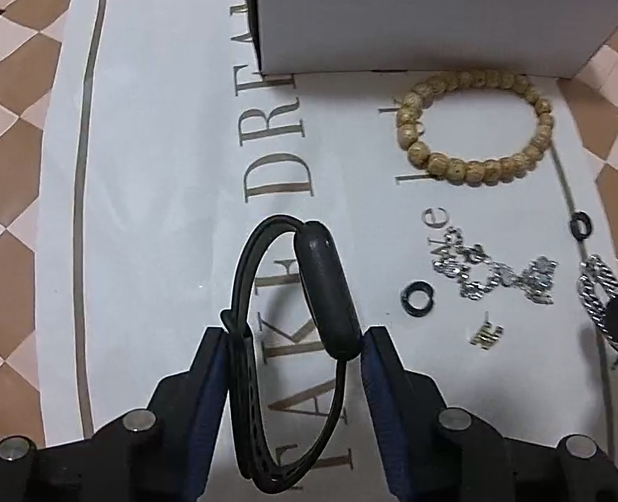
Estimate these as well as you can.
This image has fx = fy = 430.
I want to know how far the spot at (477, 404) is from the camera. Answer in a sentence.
From where the picture was taken, the spot at (477, 404) is about 157 mm away.

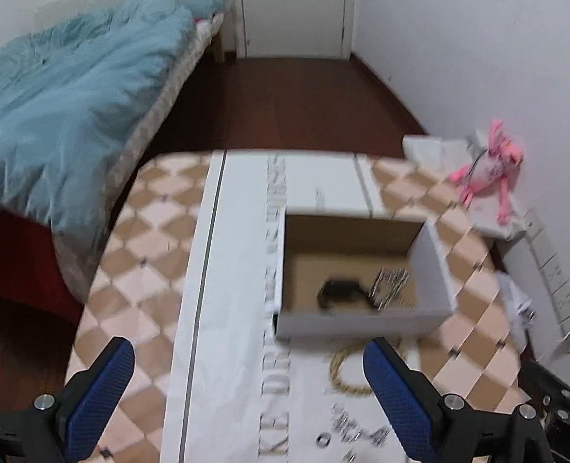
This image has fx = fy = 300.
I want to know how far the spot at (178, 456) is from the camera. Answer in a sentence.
From where the picture was taken, the spot at (178, 456) is about 210 mm away.

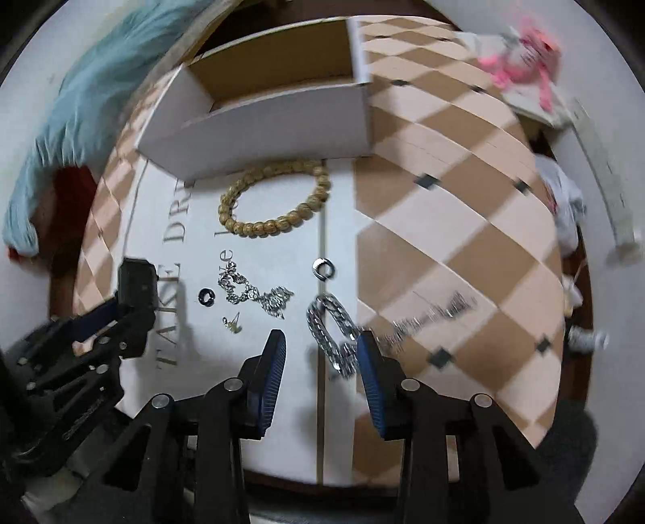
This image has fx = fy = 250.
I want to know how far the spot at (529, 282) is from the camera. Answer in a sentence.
From where the picture was taken, the spot at (529, 282) is about 128 mm away.

